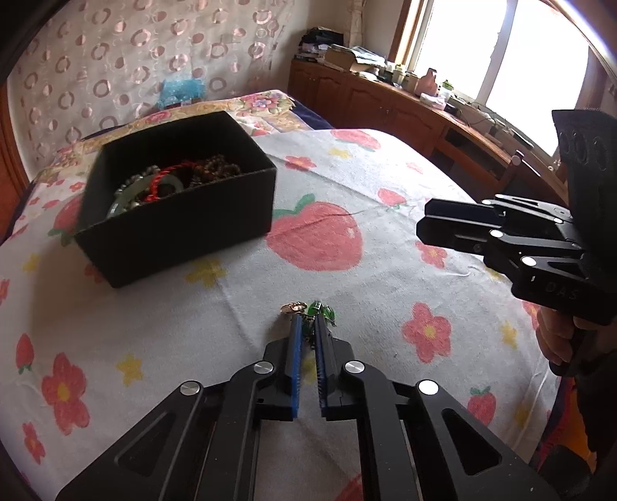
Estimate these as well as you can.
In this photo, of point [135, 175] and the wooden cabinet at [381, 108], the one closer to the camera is point [135, 175].
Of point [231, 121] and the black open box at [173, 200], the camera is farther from point [231, 121].
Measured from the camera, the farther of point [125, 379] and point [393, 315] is point [393, 315].
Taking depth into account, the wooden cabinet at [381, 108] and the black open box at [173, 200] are 150.1 cm apart.
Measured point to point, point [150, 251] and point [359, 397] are 13.4 cm apart.
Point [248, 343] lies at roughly 12.5 cm from the camera.
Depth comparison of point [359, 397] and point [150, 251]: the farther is point [150, 251].
